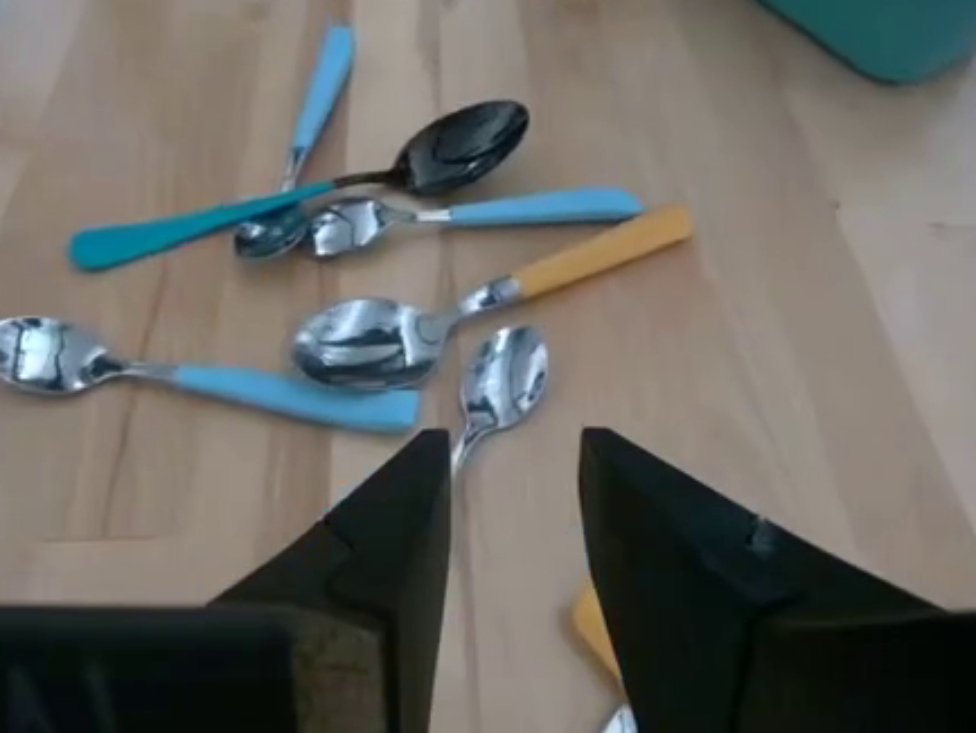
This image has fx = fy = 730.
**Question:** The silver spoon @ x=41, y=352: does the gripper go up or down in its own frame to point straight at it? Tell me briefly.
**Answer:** Move down.

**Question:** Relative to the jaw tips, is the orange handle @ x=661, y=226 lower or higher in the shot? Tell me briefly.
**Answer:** In the shot, the orange handle @ x=661, y=226 appears higher than the jaw tips.

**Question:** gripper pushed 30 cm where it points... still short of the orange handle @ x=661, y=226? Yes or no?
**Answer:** No

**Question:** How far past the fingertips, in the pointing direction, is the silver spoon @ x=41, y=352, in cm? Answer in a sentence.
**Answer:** Moving straight along its axis, the tool tip reaches the level of the silver spoon @ x=41, y=352 after 13.8 cm.

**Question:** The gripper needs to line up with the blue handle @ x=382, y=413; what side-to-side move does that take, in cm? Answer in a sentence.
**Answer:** The horizontal offset in the image from the tool tip to the blue handle @ x=382, y=413 is 3.3 cm left.

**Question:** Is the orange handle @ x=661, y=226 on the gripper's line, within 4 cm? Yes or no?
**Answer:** No

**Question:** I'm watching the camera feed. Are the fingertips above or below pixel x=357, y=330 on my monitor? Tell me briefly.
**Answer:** In the 2D image, the fingertips are below pixel x=357, y=330.

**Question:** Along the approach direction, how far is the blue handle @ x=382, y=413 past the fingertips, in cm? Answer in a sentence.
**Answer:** Along the gripper's pointing direction, the blue handle @ x=382, y=413 lies ahead of the fingertips by 13.5 cm.

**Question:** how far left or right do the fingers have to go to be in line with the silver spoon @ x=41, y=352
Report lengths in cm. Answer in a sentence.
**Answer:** The lateral offset of the silver spoon @ x=41, y=352 from the gripper fingertips is 15.1 cm left.

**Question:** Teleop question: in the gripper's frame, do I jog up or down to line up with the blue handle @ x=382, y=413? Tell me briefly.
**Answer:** Move down.

